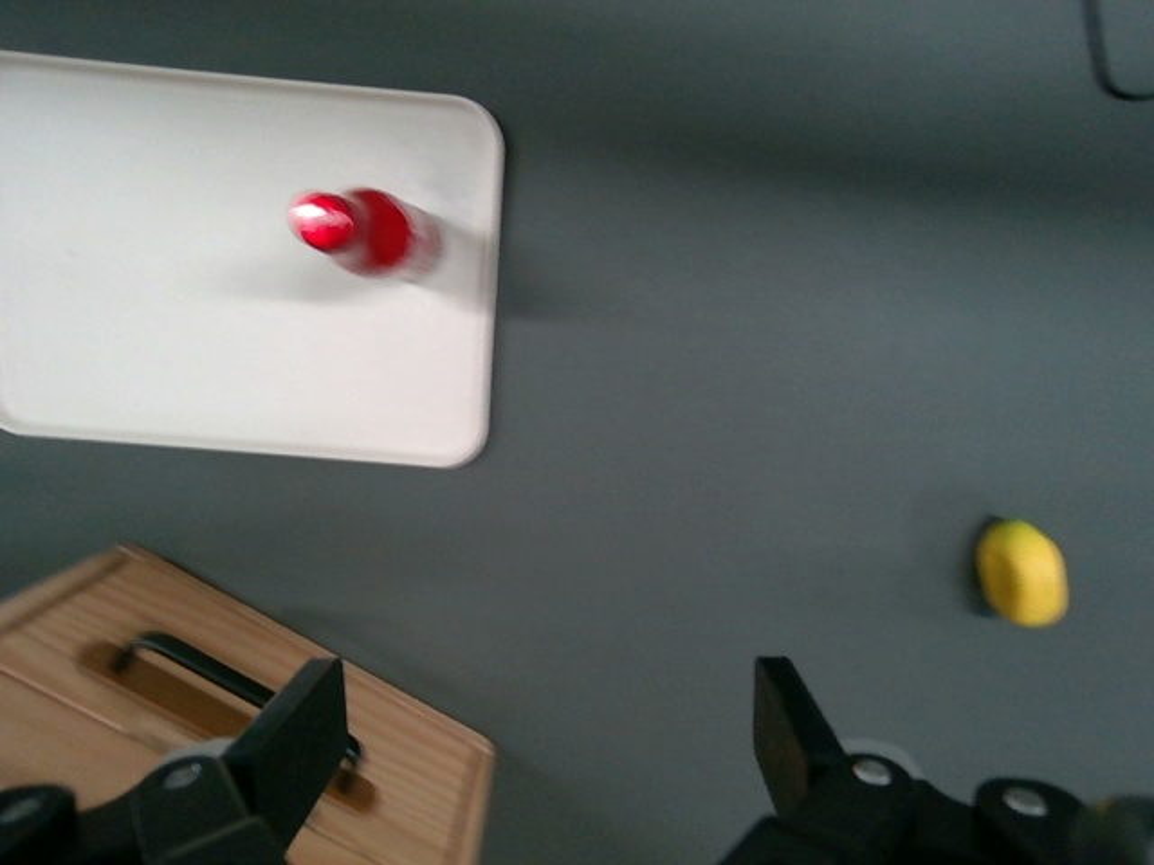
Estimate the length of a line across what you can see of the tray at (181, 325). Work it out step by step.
True size ≈ 27.2 cm
Edge pixels: (227, 451), (257, 79)
Apparent size = √((257 - 227)² + (451 - 79)²) = 373 px
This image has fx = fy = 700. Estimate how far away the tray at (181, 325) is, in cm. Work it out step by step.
Distance = focal length × true size / apparent size = 700 × 27.2 / 373 = 51.0 cm
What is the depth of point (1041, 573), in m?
0.523
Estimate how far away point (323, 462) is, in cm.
54.1
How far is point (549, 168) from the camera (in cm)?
50.3
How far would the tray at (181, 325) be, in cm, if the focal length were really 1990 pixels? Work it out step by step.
Distance = focal length × true size / apparent size = 1990 × 27.2 / 373 = 145.1 cm
